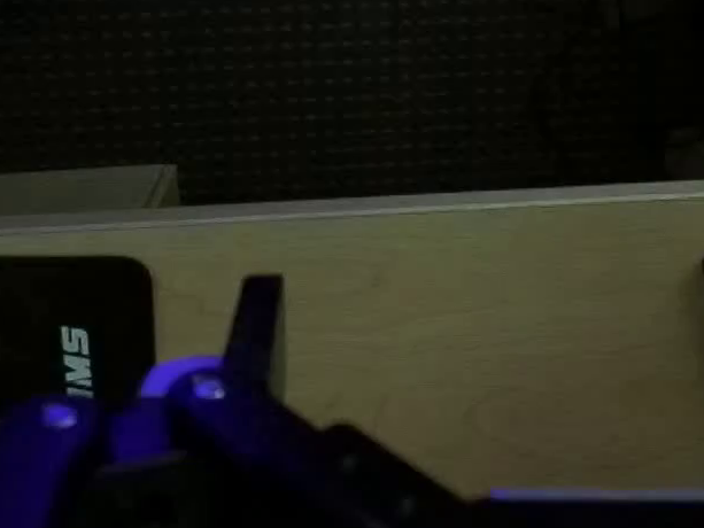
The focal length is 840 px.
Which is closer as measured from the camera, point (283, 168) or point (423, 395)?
point (423, 395)

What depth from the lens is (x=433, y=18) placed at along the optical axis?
3.785 ft

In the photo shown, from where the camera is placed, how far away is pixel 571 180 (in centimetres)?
124.9

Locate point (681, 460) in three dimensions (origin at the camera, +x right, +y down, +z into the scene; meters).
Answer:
(0.198, 0.118, 0.512)

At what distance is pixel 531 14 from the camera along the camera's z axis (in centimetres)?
115.2

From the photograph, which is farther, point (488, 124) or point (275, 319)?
point (488, 124)

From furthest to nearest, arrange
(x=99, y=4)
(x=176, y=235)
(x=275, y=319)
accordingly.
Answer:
1. (x=99, y=4)
2. (x=176, y=235)
3. (x=275, y=319)

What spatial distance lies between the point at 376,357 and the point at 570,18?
2.772ft

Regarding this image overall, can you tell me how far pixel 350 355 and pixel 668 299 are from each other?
0.593 feet

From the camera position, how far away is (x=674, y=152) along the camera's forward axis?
120.1cm

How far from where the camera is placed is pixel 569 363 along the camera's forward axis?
48.2cm

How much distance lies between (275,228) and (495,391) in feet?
0.52

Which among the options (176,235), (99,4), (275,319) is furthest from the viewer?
(99,4)

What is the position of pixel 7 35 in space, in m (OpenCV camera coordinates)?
(-0.473, -0.316, 1.149)

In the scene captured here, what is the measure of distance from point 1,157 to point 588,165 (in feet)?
2.81

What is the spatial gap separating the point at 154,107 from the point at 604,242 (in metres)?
0.87

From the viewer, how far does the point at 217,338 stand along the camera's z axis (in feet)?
1.49

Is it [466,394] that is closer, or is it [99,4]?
[466,394]

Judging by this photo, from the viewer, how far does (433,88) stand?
46.89 inches

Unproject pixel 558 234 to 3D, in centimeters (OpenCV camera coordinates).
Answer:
(11.2, -1.6, 45.2)

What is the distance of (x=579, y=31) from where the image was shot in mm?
1164

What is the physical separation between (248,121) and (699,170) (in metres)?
0.63

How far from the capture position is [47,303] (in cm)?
43.0
